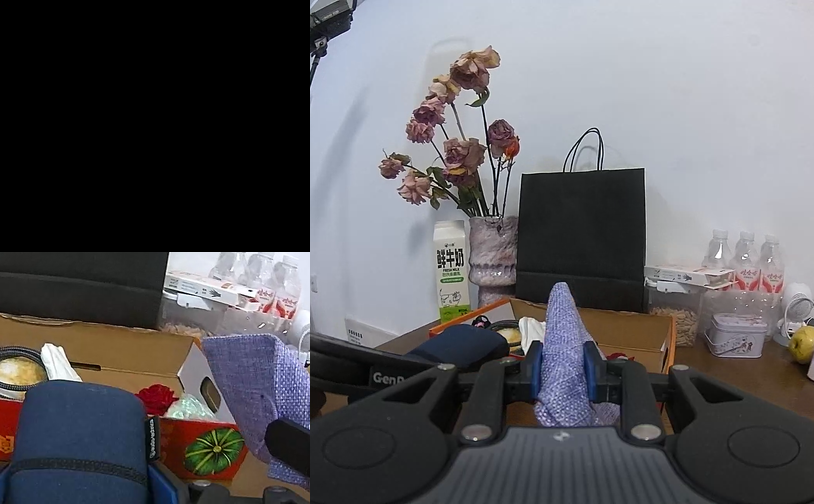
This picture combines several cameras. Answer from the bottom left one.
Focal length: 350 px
Q1. Could you check which is nearer to the camera, the white tissue pack near x=59, y=362 or the point at x=5, y=477?
A1. point at x=5, y=477

Q2. Work out how far the red flower near x=158, y=397 is from the camera's viewpoint. Give it in cm. Number only.
A2. 39.6

Q3. Check whether the point at x=10, y=480 lies at a greater depth than the point at x=232, y=455. True or false?
A3. false

Q4. Tell me how far into the scene the point at x=298, y=253 sits, measured from the camera. Give it in cm. Number only.
A4. 63.9

Q5. Camera distance of the point at x=64, y=280? Give it in cm. Number only.
A5. 45.2

Q6. Depth to the point at x=303, y=434, please. Give it in cm. Number only.
A6. 14.2

